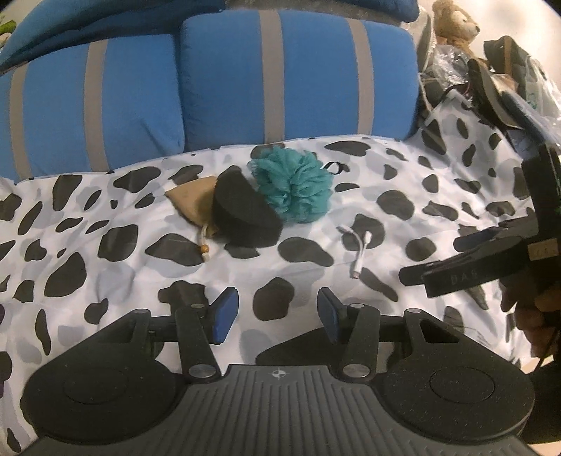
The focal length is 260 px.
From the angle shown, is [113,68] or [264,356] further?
[113,68]

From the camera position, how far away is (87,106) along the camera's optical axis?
0.376 m

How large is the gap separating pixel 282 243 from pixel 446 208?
0.330m

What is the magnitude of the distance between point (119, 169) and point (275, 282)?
0.430m

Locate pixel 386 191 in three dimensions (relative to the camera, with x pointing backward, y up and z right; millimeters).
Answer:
(-447, 79, 200)

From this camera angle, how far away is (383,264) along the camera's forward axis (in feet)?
1.097

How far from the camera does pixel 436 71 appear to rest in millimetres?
517

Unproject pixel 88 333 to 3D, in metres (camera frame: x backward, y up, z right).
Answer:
(-0.234, -0.120, -0.228)

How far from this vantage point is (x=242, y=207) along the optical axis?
0.336 m

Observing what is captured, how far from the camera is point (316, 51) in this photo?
0.458m

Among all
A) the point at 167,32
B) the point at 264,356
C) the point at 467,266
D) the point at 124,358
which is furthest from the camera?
the point at 167,32

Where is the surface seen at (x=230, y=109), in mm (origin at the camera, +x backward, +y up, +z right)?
(-490, 257, -100)

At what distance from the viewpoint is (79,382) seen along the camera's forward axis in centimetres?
4.4

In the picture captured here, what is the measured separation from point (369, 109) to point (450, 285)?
51.8 cm

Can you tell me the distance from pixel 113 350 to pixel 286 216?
326mm

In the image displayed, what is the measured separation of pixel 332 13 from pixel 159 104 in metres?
0.489

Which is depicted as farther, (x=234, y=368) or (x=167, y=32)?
(x=167, y=32)

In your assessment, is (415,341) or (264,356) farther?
(264,356)

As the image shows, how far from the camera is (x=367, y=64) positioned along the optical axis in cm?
48.7

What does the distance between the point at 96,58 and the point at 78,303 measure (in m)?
0.480

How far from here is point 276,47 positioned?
1.444 ft

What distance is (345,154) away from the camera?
0.523 meters

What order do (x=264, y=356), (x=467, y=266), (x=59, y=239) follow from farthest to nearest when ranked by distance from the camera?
1. (x=59, y=239)
2. (x=264, y=356)
3. (x=467, y=266)
